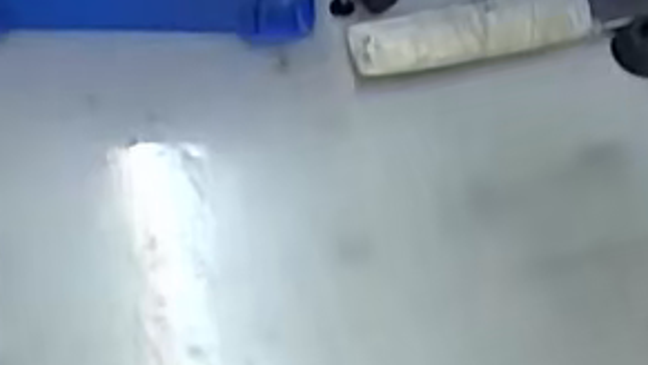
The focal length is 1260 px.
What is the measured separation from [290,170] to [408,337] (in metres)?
0.07

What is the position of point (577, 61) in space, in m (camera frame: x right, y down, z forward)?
(0.094, -0.045, 0.482)

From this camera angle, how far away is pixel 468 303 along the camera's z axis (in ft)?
1.39

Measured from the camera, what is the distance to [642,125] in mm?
471

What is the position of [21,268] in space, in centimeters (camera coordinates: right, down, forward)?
(-10.2, 2.9, 42.0)

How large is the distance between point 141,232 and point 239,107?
0.06m

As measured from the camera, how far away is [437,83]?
471 mm

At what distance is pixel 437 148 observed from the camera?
0.45m

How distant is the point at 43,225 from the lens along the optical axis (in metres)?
0.43

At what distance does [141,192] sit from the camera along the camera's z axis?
437 mm

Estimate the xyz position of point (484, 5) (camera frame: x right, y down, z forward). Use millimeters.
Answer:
(60, -67, 487)

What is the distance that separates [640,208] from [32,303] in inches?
8.30

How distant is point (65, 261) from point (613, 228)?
188 millimetres

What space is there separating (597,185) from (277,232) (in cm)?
11.5

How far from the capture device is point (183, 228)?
431mm

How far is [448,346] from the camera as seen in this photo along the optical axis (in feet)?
1.36

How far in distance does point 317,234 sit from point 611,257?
100mm

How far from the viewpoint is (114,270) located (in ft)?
1.38
